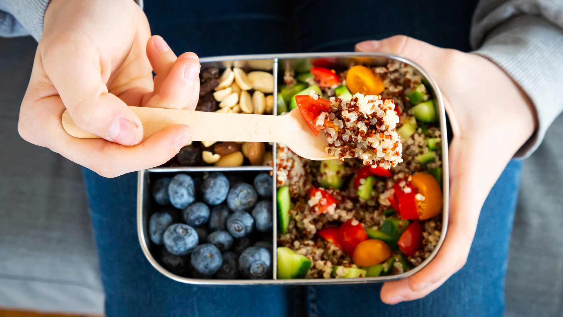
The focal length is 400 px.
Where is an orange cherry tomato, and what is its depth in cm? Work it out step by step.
Pixel: (428, 194)
Edge pixels: (422, 171), (432, 216)
Apparent span = sqrt((432 - 422)^2 + (216 - 171)^2) = 46 px
Physical span ≈ 2.6 cm
Depth = focal length * physical span / apparent span = 400 * 2.6 / 46 = 22.6 cm
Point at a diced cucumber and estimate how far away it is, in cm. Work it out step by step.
Pixel: (283, 207)
Edge pixels: (283, 186), (284, 234)
Apparent span = sqrt((284 - 283)^2 + (234 - 186)^2) = 48 px
Physical span ≈ 2.8 cm
Depth = focal length * physical span / apparent span = 400 * 2.8 / 48 = 23.3 cm
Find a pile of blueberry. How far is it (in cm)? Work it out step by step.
Pixel: (214, 226)
Edge pixels: (153, 214), (272, 237)
Apparent span = sqrt((272 - 153)^2 + (237 - 214)^2) = 121 px
Physical span ≈ 7.3 cm
Depth = focal length * physical span / apparent span = 400 * 7.3 / 121 = 24.1 cm
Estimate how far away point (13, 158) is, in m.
0.310
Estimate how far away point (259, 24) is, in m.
0.293
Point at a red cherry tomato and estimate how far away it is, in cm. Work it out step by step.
Pixel: (313, 110)
Edge pixels: (305, 94), (322, 129)
Apparent span = sqrt((322 - 305)^2 + (129 - 94)^2) = 39 px
Physical span ≈ 1.8 cm
Depth = focal length * physical span / apparent span = 400 * 1.8 / 39 = 18.5 cm
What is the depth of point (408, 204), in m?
0.226
